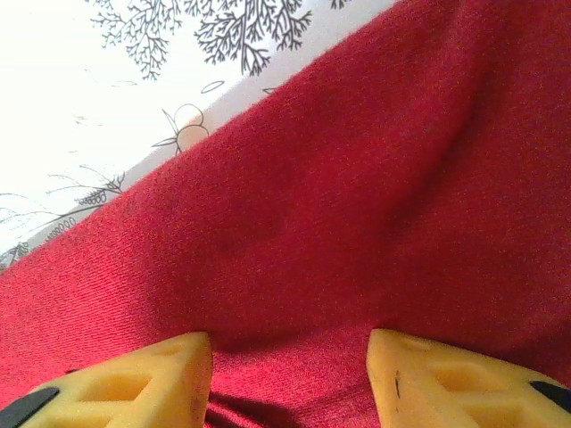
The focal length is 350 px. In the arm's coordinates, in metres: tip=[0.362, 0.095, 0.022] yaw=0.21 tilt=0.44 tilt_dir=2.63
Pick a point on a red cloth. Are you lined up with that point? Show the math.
Red cloth: pixel (391, 192)
Where the gripper would land: (296, 340)
Error right in the image: about 0.024 m
Error up in the image: about 0.041 m
Image right, in the arm's axes = (cos(yaw), sin(yaw)) = (cos(0.21), sin(0.21)) = (0.978, 0.208)
Image up, in the arm's axes = (-sin(yaw), cos(yaw)) = (-0.208, 0.978)
Move = error right * image right + error up * image up = 0.024 * (0.978, 0.208) + 0.041 * (-0.208, 0.978) = (0.015, 0.045) m
Target = tip + move = (0.362, 0.095) + (0.015, 0.045) = (0.377, 0.140) m
Length of the move = sqrt(0.015^2 + 0.045^2) = 0.047 m
Lined up (within 0.02 m)? 0.047 >= 0.02, so no
